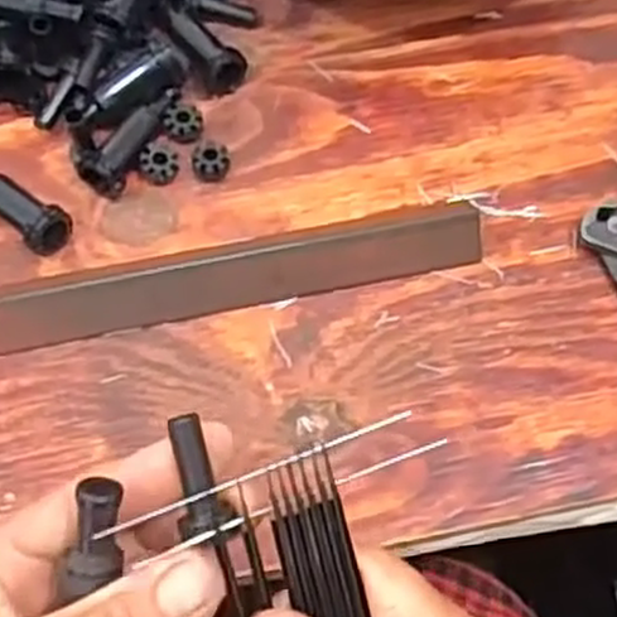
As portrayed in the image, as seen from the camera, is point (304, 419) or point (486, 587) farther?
point (486, 587)

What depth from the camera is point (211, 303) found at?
1.487 ft

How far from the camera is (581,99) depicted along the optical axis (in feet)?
1.670

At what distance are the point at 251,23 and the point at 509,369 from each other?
0.774 ft

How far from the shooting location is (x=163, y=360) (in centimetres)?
44.5

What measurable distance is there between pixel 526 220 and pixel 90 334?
0.721 feet

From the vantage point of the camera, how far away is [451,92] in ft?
1.676

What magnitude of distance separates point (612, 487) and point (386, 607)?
0.624ft

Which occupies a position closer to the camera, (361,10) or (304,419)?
(304,419)

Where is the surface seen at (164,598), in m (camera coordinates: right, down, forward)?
(-0.038, 0.078, 0.257)

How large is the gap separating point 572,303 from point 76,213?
9.65 inches

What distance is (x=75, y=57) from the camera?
1.638 feet

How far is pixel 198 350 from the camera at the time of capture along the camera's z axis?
0.447 metres

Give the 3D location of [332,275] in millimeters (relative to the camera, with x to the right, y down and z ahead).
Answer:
(11, -15, 454)

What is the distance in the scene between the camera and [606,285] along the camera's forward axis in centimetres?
46.0

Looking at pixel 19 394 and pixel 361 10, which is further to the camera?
pixel 361 10

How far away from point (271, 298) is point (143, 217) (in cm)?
7.9

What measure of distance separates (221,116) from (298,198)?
6.3cm

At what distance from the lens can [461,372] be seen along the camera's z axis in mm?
443

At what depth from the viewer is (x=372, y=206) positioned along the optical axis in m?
0.479

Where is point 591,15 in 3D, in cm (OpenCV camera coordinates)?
(15.7, -16.2, 53.1)
